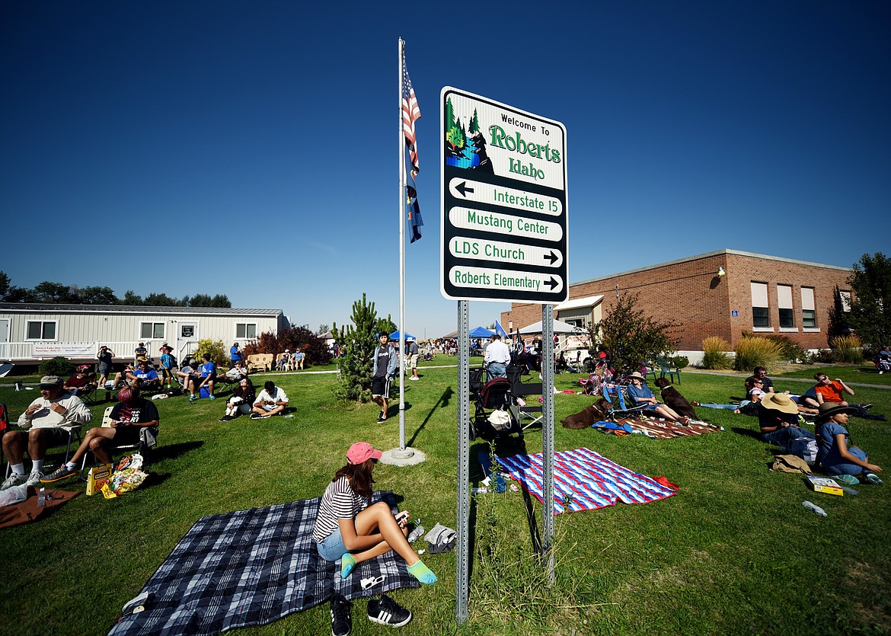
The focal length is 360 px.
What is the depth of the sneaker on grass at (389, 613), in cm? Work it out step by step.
Opposite edges: (369, 600), (406, 624)
Physical size ≈ 31.6 cm
Size in pixels = √((406 - 369)² + (624 - 600)²) = 44 px
Distance from the camera = focal length · physical size / size in pixels = 360 · 31.6 / 44 = 258.5 cm
